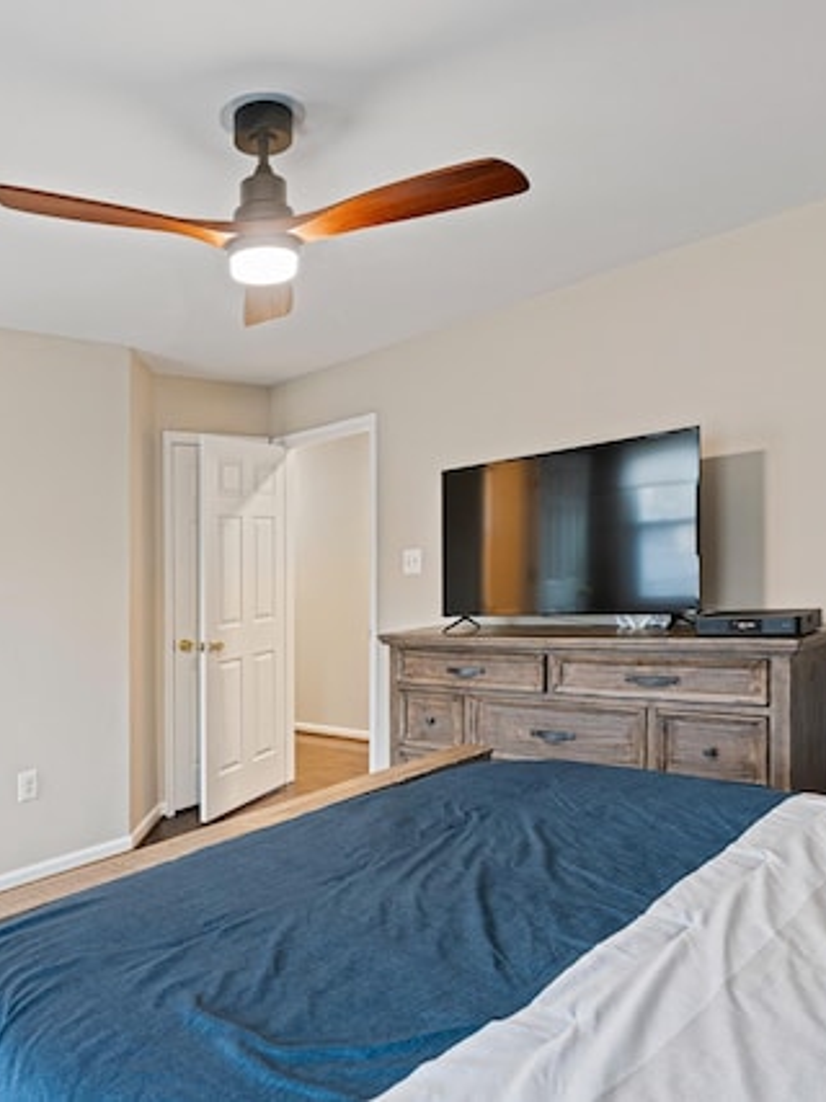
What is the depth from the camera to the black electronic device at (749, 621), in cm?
252.1
